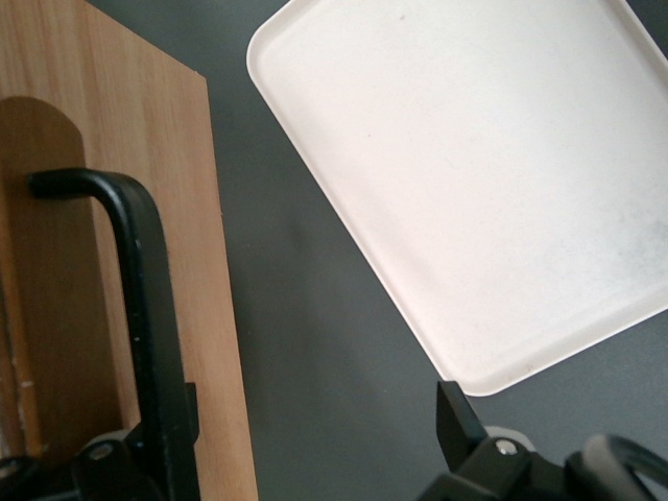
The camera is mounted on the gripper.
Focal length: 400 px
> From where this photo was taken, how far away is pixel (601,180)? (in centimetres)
31.7 cm
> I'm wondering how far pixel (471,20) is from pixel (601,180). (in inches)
6.6 in
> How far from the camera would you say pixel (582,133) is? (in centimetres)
31.6 cm
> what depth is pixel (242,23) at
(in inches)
14.6 in
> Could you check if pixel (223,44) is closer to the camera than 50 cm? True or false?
true
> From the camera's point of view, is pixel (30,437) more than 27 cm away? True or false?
false
